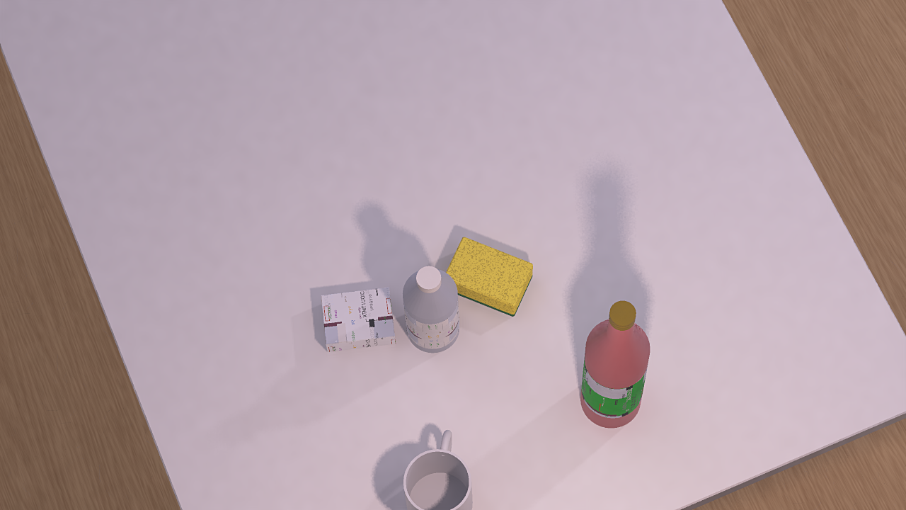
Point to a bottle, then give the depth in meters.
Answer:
[431,309], 2.579 meters

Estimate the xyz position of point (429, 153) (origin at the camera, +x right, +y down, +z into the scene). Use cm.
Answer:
(-3.0, -13.4, 280.6)

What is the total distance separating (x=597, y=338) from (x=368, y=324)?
34.7 cm

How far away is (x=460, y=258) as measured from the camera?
270.5 centimetres

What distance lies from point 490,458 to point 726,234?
43.0 cm

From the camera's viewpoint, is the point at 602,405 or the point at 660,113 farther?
the point at 660,113

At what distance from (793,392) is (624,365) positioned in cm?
30.7

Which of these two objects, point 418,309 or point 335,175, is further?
point 335,175

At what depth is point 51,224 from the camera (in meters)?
3.564

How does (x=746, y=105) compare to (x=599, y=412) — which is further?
(x=746, y=105)

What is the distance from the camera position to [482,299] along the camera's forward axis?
8.867 ft

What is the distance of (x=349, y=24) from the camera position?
9.461 ft

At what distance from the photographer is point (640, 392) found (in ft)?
8.460

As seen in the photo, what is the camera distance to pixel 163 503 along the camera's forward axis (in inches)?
132.78

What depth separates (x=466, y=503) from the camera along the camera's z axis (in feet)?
8.351

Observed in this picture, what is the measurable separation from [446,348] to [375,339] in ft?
0.305

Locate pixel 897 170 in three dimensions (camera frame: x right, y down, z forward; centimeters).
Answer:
(74.7, -14.2, 356.8)

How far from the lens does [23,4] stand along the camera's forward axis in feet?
9.538
